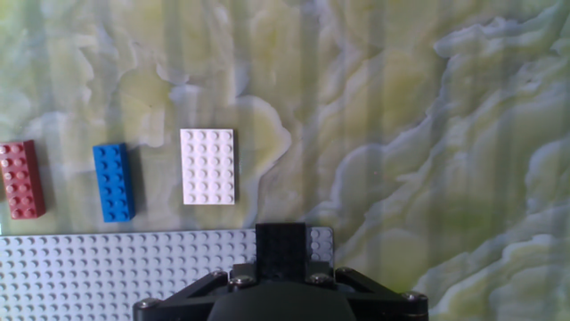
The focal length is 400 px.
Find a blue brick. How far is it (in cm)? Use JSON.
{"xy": [109, 154], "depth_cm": 23.8}
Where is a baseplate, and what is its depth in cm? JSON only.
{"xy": [76, 276], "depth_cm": 26.4}
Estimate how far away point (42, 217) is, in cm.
25.7
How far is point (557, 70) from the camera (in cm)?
24.1
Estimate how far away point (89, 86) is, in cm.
24.2
